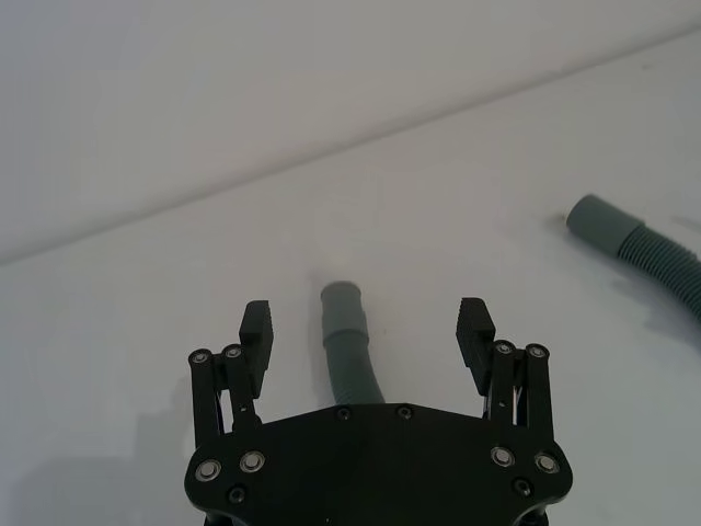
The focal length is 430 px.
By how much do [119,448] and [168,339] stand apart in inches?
2.69

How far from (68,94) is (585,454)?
1.226ft

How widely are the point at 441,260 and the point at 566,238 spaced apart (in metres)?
0.10

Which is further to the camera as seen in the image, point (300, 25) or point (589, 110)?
point (589, 110)

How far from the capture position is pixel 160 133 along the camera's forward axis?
32.4 centimetres

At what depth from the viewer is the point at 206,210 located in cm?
35.3

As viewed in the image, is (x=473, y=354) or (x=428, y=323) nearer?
(x=473, y=354)

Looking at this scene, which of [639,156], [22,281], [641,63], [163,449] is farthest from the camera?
[641,63]

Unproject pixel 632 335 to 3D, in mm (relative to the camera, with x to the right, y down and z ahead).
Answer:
(179, 45, 270)

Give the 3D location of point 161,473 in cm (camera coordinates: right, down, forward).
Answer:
(-9.7, 10.8, 21.9)

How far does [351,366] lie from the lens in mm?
240

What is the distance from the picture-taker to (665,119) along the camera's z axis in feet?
1.45

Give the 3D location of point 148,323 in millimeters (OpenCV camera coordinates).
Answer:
(-132, 39, 281)

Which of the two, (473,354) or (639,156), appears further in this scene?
(639,156)

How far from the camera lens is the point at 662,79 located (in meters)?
0.50

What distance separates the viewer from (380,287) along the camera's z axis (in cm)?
29.7

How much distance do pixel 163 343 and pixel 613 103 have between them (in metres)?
0.50

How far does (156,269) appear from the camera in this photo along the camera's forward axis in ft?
1.02

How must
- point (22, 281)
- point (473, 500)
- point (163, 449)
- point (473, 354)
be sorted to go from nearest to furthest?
1. point (473, 500)
2. point (473, 354)
3. point (163, 449)
4. point (22, 281)

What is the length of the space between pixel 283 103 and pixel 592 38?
38.2cm

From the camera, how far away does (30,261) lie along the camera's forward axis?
31.7 cm

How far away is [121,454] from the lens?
0.742 feet

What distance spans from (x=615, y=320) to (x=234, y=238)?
0.893 ft
